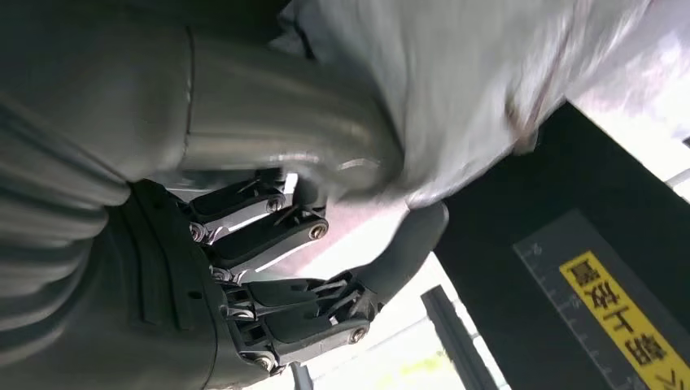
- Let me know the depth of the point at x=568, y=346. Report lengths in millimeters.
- approximately 208 millimeters
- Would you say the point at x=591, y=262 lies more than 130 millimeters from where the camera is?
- yes
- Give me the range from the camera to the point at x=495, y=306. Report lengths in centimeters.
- approximately 23.9 centimeters
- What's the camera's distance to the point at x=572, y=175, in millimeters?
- approximately 239 millimeters
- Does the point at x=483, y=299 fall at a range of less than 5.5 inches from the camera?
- no
